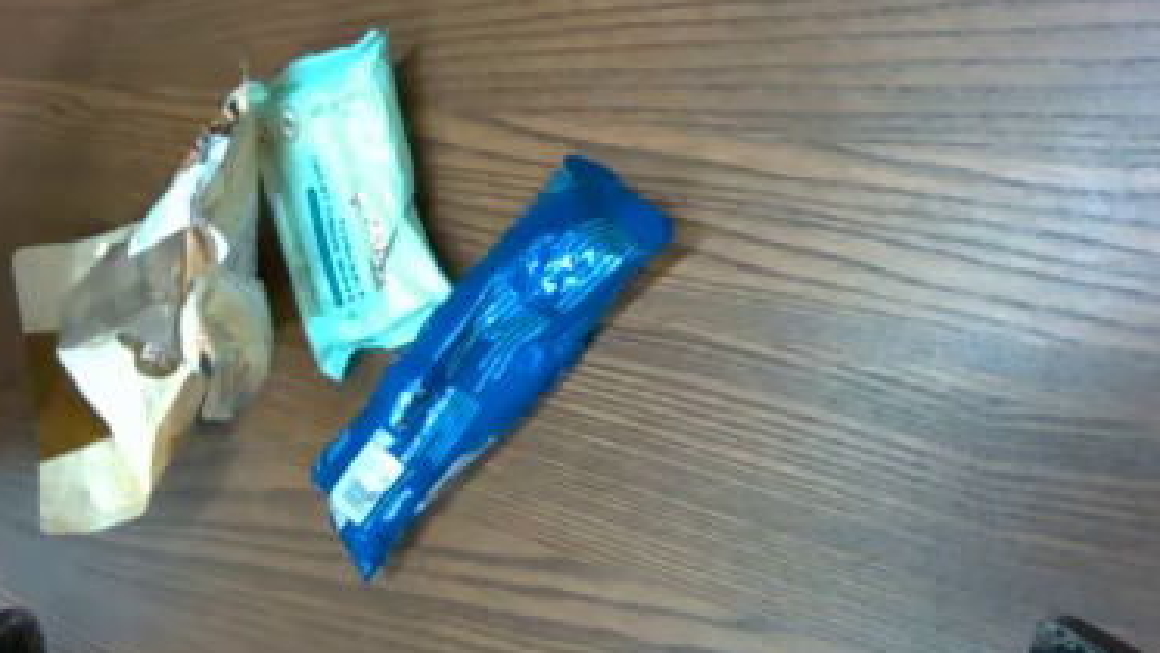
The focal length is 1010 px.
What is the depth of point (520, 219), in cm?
36.1
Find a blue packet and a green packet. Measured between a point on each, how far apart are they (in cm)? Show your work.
Blue packet: pixel (508, 334), depth ≈ 35.2 cm
Green packet: pixel (368, 278), depth ≈ 40.2 cm
Gap in the image plane ≈ 6.0 cm
Depth gap = 40.2 - 35.2 = 5.0 cm
Distance = sqrt(gap in the image plane^2 + depth gap^2) = sqrt(6.0^2 + 5.0^2) = 7.8 cm
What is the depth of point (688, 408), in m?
0.36
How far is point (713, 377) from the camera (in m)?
0.35
